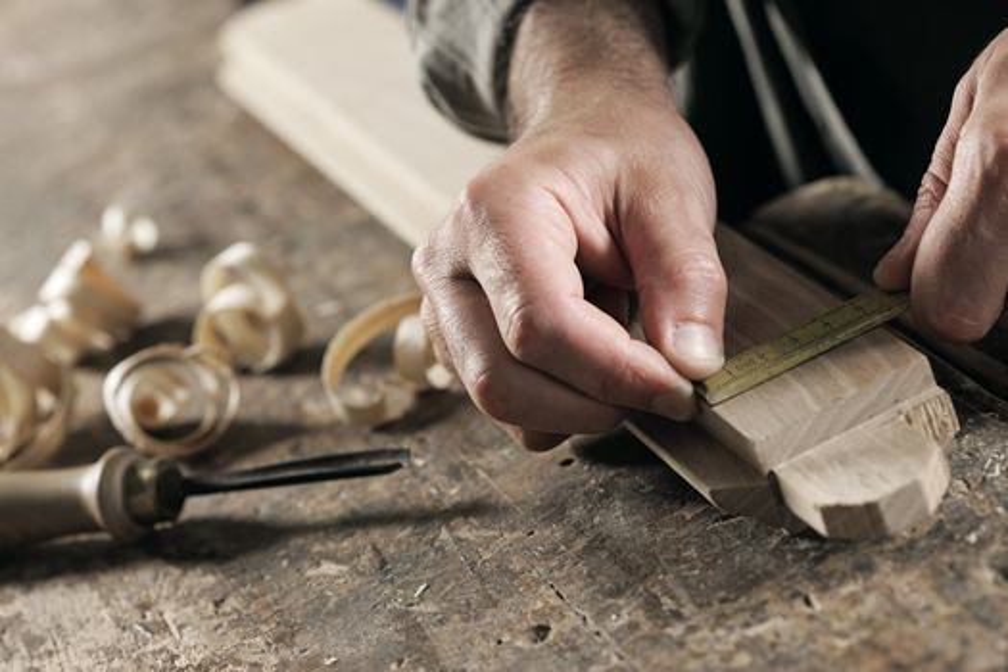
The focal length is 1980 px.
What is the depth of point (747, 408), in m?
0.588
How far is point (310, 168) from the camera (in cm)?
92.1
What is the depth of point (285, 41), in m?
0.987
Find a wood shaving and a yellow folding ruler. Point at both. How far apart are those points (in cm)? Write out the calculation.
Wood shaving: pixel (171, 400), depth: about 75.6 cm
Yellow folding ruler: pixel (801, 344), depth: about 60.9 cm
Gap in the image plane: about 22.0 cm
Depth gap = 75.6 - 60.9 = 14.7 cm
Straight-line distance = sqrt(gap in the image plane^2 + depth gap^2) = sqrt(22.0^2 + 14.7^2) = 26.5 cm
